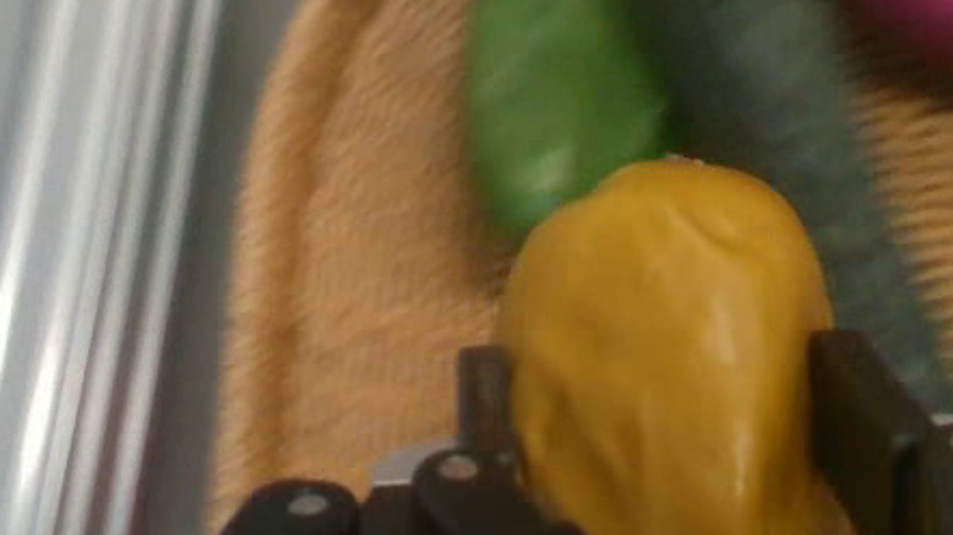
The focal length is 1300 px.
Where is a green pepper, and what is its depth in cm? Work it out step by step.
Pixel: (565, 93)
Edges: (469, 115), (647, 54)
Size in the image = √((647 - 469)² + (115 - 54)²) = 188 px
Physical size ≈ 4.9 cm
Distance = focal length × physical size / size in the image = 1300 × 4.9 / 188 = 33.9 cm
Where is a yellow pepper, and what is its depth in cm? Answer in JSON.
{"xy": [663, 305], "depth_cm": 17.7}
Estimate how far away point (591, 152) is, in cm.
33.3
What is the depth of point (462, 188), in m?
0.403
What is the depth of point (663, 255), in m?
0.180
